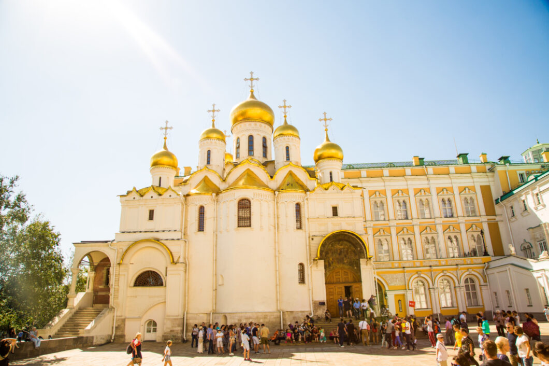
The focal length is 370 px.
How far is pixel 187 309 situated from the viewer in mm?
22359

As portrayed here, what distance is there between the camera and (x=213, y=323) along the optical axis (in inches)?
858

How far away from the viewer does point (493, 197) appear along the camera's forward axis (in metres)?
31.3

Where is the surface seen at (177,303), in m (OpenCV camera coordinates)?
(-5.71, 7.08, 21.80)

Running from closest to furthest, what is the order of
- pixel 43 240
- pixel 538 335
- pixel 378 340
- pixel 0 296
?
pixel 538 335
pixel 378 340
pixel 0 296
pixel 43 240

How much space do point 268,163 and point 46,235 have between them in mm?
17505

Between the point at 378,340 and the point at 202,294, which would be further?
the point at 202,294

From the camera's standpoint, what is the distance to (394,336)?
16.3 m

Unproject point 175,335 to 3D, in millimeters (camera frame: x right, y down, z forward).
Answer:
(-5664, 8726, 21266)

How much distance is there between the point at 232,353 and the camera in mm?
16766

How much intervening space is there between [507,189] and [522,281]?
9.03 metres

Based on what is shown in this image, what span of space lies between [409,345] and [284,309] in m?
8.51

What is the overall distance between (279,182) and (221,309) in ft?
30.3

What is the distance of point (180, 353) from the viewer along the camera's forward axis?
17.3 m

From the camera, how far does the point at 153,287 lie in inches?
878

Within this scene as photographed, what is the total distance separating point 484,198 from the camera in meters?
31.2

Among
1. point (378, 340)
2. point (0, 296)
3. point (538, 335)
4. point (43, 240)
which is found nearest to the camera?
point (538, 335)

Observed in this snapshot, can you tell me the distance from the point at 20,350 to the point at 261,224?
13190 millimetres

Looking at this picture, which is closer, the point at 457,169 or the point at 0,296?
the point at 0,296

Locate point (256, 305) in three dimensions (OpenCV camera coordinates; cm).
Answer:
(-107, 710, 2158)

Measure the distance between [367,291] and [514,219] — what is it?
15.2 m

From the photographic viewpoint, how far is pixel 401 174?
3209cm
